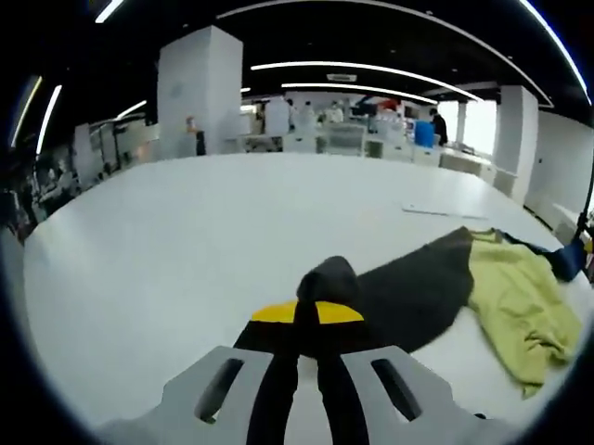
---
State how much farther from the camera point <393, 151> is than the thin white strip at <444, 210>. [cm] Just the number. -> 166.0
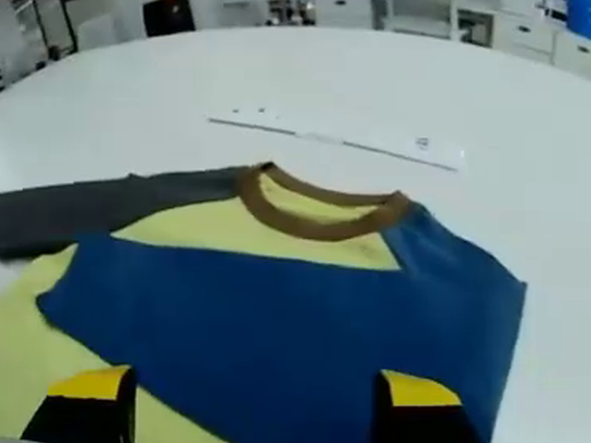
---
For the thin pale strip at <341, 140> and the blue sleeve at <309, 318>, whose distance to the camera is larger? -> thin pale strip
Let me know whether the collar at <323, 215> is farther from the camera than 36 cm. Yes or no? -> no
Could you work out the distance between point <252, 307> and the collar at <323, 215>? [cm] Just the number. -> 9.0
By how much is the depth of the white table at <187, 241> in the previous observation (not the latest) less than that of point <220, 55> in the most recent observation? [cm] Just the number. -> 39.1
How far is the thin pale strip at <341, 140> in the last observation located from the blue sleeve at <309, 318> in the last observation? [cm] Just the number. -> 20.9
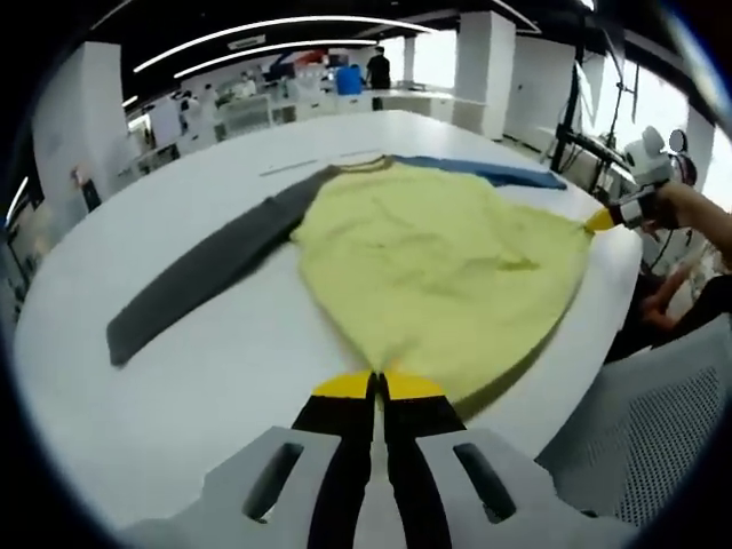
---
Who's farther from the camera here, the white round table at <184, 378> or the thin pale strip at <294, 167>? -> thin pale strip
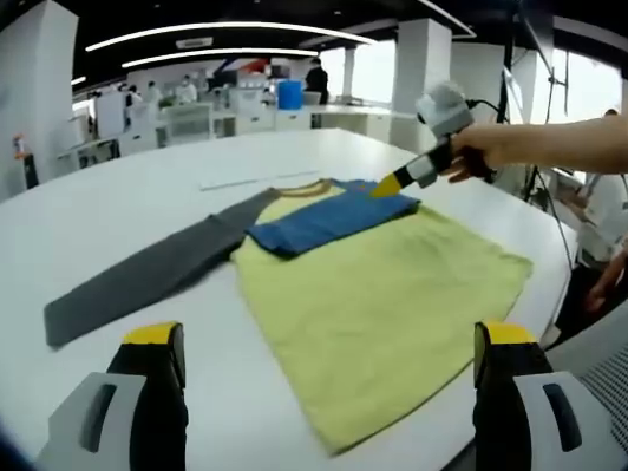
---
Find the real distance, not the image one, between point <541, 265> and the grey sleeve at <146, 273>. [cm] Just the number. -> 58.1
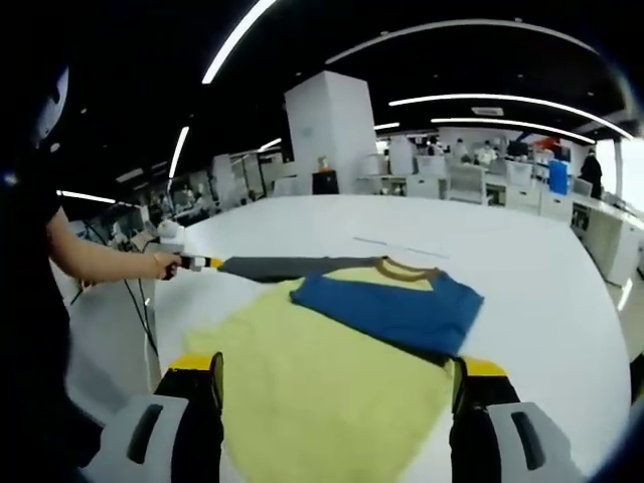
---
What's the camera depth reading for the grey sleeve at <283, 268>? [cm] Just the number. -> 48.6
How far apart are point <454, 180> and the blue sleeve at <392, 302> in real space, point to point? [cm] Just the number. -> 215.9
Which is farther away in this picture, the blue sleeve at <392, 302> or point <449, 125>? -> point <449, 125>
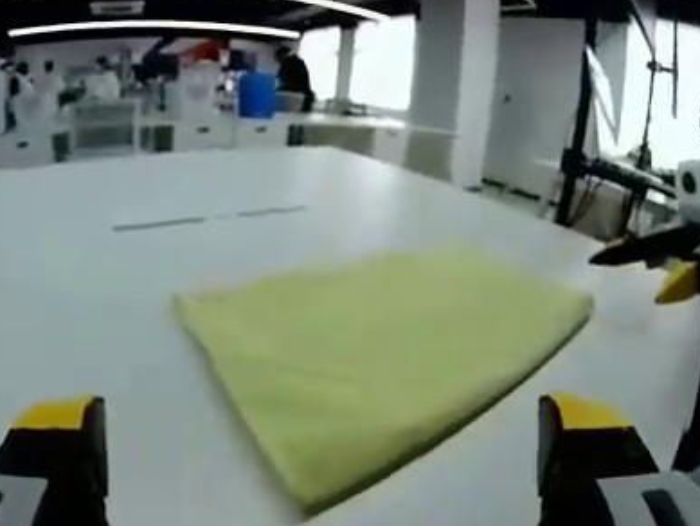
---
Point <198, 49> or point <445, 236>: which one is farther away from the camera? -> point <198, 49>
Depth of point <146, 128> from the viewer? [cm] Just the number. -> 206.1
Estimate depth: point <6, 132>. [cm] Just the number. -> 144.7
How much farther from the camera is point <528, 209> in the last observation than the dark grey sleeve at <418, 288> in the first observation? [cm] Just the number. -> 395.9
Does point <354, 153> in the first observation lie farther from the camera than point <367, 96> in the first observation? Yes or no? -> no
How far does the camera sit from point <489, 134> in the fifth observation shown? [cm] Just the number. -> 420.2
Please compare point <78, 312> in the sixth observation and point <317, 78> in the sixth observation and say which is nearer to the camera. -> point <78, 312> in the sixth observation
